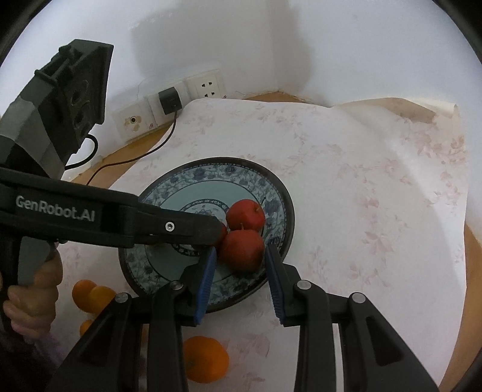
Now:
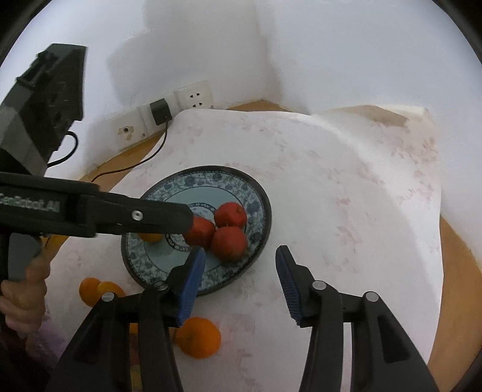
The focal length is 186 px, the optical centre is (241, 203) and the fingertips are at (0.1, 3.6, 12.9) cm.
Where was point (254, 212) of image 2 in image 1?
[273, 212]
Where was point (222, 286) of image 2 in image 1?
[233, 303]
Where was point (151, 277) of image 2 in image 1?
[151, 285]
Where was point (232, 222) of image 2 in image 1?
[248, 223]
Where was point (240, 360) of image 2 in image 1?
[249, 385]
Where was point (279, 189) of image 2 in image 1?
[300, 187]
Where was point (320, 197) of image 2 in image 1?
[345, 197]
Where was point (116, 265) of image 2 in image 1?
[112, 268]
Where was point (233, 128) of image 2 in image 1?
[248, 119]
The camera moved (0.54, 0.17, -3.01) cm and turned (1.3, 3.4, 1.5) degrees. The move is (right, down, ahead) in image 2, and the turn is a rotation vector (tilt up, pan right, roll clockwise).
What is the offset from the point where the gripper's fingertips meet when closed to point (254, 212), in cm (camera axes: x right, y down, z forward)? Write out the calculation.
Match in image 1: (273, 212)
Lens distortion: small
Corrected for the turn = (273, 212) rotated by (-1.3, -3.4, -1.5) degrees = (262, 215)
Disparity in x = 262 − 254 = 8 px, too small to triangulate
Depth ≈ 19.9 cm
Right of the camera = (x − centre x) × depth ÷ focal length = (254 − 241) × 19.9 ÷ 186 = 1.4 cm
Down from the camera = (y − centre y) × depth ÷ focal length = (212 − 203) × 19.9 ÷ 186 = 1.0 cm
Offset = (right, down, depth) − fingertips = (1.4, 1.0, 19.9) − (0.1, 3.6, 12.9) = (1.3, -2.6, 7.0) cm
Would closing now pinch that exact spot? no
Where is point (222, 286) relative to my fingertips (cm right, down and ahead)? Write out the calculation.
Match in image 1: (233, 303)
Lens distortion: too large to triangulate
Depth ≈ 13.8 cm
Right of the camera ≈ -1.6 cm
Down from the camera ≈ 6.7 cm
Offset = (right, down, depth) − fingertips = (-1.6, 6.7, 13.8) − (0.1, 3.6, 12.9) = (-1.7, 3.1, 0.9) cm
Would closing now pinch that exact spot? no
